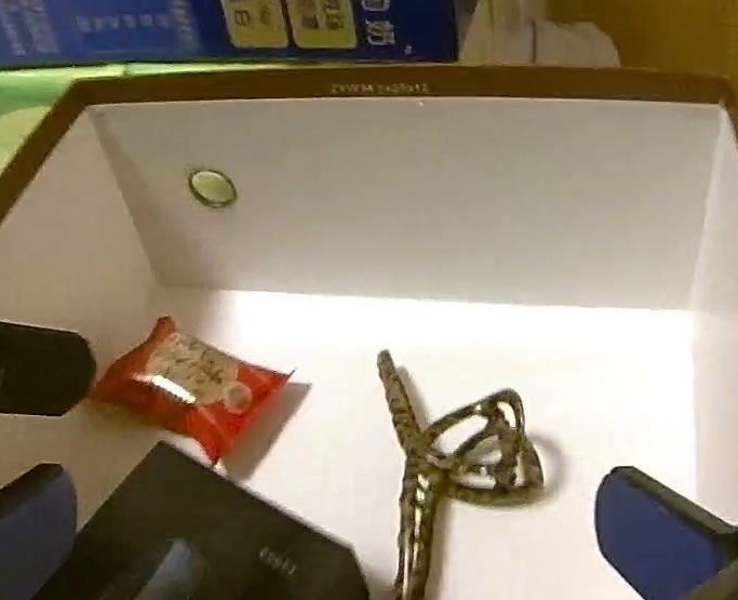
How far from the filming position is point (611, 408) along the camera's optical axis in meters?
0.299

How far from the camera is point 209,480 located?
0.248 metres

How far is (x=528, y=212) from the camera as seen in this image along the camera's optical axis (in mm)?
298

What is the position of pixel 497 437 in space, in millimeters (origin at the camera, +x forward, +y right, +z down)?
(287, 46, 49)

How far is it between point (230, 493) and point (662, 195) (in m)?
0.182

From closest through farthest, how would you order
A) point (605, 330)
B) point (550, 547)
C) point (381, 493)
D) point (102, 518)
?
1. point (102, 518)
2. point (550, 547)
3. point (381, 493)
4. point (605, 330)

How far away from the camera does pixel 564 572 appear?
0.257 meters

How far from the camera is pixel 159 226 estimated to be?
34.4cm

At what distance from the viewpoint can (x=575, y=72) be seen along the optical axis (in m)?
0.256

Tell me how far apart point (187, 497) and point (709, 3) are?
44.9cm

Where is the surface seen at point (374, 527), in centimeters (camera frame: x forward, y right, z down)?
(27.9, 0.2, 8.0)

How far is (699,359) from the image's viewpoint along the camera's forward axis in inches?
11.45

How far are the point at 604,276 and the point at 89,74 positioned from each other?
0.243 m

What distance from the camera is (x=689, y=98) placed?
0.819 ft

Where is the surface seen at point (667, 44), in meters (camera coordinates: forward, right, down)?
(0.504, 0.203, -0.171)

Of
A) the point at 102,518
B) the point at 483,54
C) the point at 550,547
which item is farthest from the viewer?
the point at 483,54

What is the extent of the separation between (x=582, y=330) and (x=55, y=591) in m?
0.223

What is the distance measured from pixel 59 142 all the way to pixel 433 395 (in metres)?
0.173

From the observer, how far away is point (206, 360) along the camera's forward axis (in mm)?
307

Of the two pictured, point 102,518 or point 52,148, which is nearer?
point 102,518

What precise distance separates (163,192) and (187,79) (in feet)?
0.202

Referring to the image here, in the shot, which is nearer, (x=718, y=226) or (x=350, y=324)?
(x=718, y=226)

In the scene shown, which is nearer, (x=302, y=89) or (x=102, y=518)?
(x=102, y=518)
